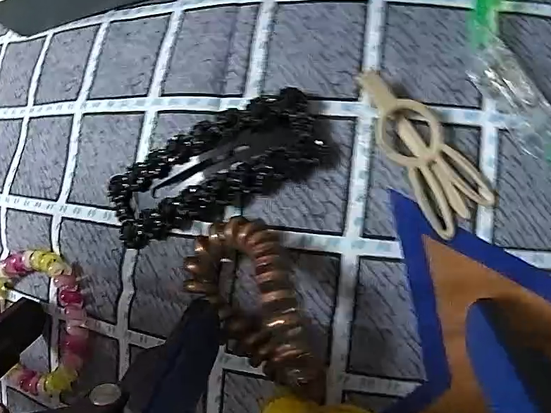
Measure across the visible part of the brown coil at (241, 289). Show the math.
Real size ≈ 5.0 cm
Endpoints: (220, 222), (268, 375)
Size in pixels = √((268 - 220)² + (375 - 222)²) = 160 px
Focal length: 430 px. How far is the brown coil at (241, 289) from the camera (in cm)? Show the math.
Depth = focal length · real size / size in pixels = 430 · 5.0 / 160 = 13.4 cm
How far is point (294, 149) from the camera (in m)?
0.133
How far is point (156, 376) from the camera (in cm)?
7.9
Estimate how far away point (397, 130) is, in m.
0.130
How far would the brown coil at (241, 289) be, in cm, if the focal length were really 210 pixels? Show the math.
Depth = focal length · real size / size in pixels = 210 · 5.0 / 160 = 6.6 cm
